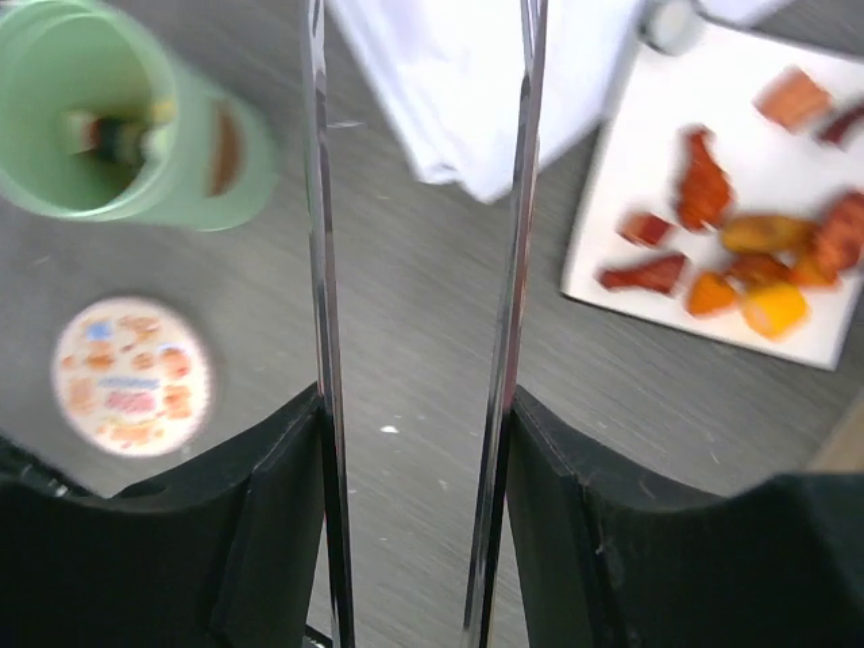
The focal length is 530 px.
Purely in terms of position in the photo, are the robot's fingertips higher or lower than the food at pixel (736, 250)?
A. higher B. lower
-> B
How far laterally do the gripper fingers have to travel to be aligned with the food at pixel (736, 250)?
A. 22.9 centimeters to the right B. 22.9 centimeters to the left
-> A
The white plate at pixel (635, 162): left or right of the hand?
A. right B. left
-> A
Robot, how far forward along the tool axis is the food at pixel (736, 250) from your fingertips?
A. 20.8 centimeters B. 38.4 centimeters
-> A
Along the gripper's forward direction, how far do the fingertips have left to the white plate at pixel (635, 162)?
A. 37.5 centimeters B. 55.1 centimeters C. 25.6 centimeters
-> C
